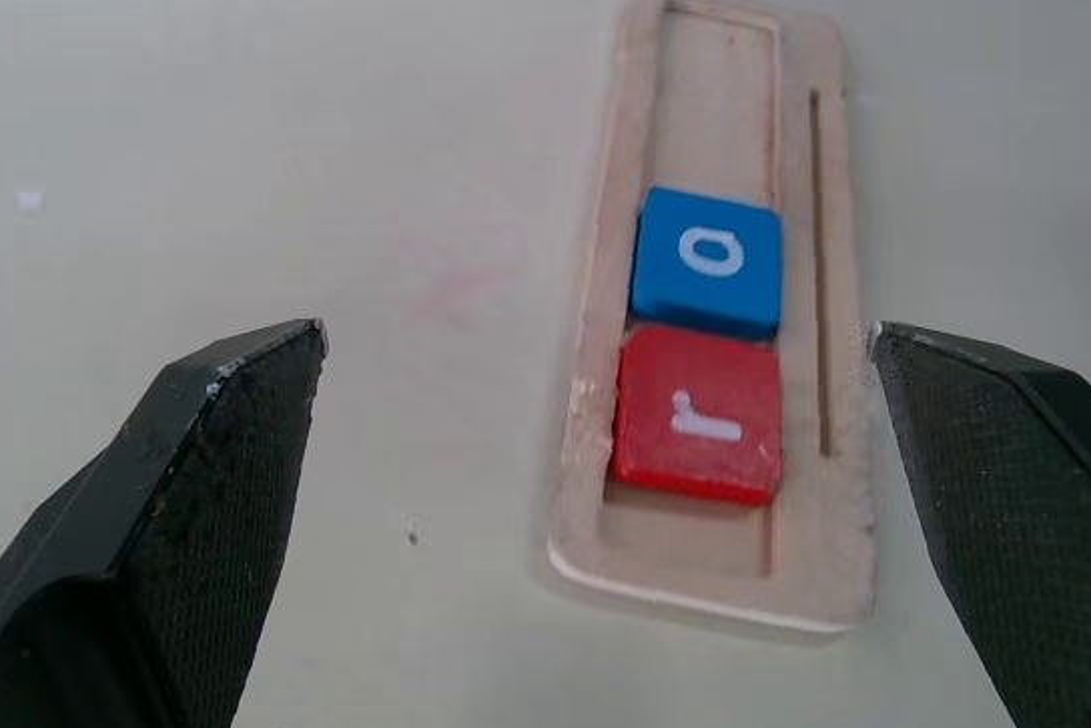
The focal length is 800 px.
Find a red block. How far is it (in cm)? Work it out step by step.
Location: (698, 398)
Edges: (618, 401), (778, 426)
Span in pixels = sqrt((778 - 618)^2 + (426 - 401)^2) = 162 px
Real span ≈ 3.2 cm
Distance = focal length * real span / span in pixels = 800 * 3.2 / 162 = 15.8 cm
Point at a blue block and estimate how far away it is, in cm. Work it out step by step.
Location: (708, 253)
Edges: (636, 249), (781, 279)
Span in pixels = sqrt((781 - 636)^2 + (279 - 249)^2) = 148 px
Real span ≈ 3.2 cm
Distance = focal length * real span / span in pixels = 800 * 3.2 / 148 = 17.3 cm
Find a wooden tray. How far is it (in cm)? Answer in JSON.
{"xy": [724, 109], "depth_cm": 20.7}
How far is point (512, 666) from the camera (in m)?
0.14
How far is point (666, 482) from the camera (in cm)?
14.8
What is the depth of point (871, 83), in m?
0.22
